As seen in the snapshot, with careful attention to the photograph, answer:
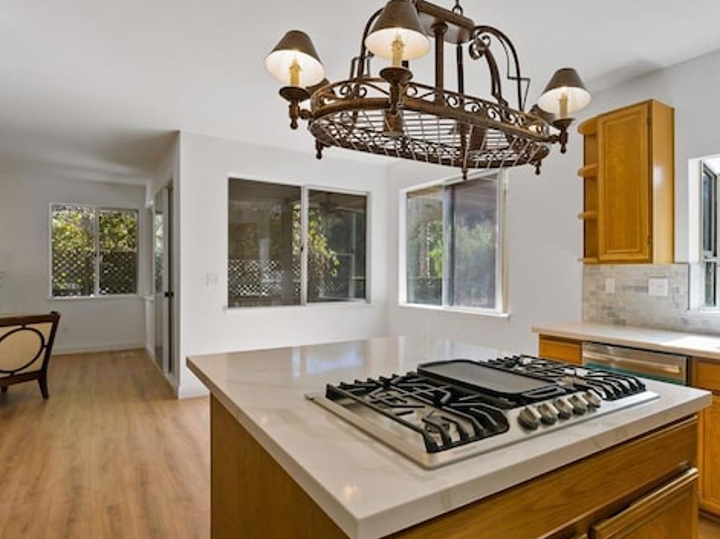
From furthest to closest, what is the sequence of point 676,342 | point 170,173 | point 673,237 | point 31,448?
point 170,173, point 31,448, point 673,237, point 676,342

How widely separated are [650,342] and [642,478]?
1380 millimetres

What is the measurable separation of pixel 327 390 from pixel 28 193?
23.6 ft

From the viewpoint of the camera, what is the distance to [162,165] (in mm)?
5591

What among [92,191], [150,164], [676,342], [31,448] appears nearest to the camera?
[676,342]

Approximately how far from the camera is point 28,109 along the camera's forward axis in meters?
4.09

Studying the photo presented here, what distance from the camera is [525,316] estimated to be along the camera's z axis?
372cm

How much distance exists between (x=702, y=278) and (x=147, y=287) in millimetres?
7016

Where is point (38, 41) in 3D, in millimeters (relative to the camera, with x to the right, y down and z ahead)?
(-1894, -1356, 2885)

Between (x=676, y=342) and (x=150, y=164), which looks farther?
(x=150, y=164)

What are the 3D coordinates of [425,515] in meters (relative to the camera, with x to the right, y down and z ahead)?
(0.11, 0.40, 0.74)

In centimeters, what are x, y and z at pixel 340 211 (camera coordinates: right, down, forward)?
(-22, -70, 555)

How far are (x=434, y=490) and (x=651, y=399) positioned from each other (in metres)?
0.83

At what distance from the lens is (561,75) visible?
4.78ft

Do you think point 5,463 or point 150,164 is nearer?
point 5,463

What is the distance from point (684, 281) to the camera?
2.71 metres

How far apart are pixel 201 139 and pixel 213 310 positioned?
5.51ft

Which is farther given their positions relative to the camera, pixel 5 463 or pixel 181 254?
pixel 181 254

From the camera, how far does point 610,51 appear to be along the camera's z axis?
8.69 ft

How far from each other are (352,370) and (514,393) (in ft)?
2.07

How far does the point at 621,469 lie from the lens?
1.09 m

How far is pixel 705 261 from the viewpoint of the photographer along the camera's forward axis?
8.87ft

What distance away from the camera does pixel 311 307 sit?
17.2ft
